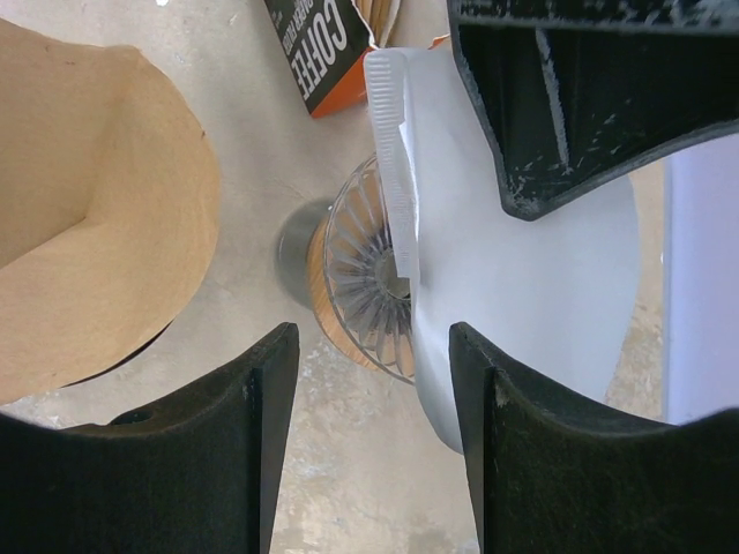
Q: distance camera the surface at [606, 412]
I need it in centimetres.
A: 7.6
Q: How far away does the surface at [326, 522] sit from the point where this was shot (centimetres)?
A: 37.9
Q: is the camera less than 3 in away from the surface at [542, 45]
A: nope
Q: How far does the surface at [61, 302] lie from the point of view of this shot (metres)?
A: 0.134
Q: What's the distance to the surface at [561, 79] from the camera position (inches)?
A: 4.3
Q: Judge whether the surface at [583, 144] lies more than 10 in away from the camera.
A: nope
